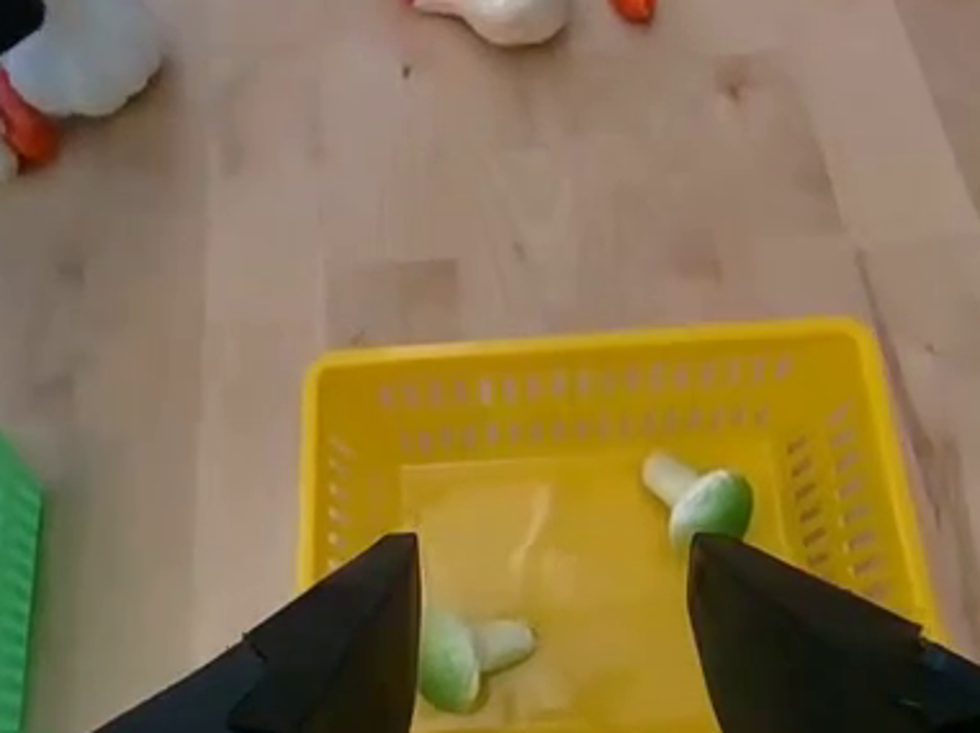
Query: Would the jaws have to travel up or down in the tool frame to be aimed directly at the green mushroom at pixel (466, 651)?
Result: down
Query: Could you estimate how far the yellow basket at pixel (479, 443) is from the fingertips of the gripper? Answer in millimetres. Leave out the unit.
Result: 157
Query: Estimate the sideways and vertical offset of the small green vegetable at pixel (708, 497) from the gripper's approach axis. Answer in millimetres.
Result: right 53, down 39
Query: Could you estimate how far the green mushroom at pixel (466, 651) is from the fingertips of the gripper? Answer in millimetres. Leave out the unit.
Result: 122
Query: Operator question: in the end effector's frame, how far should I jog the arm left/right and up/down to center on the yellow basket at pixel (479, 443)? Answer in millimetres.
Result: left 12, down 36
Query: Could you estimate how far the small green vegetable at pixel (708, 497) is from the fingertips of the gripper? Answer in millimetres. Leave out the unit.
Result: 134
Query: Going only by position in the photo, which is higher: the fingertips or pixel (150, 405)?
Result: pixel (150, 405)
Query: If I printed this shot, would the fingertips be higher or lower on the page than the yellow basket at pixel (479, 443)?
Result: lower
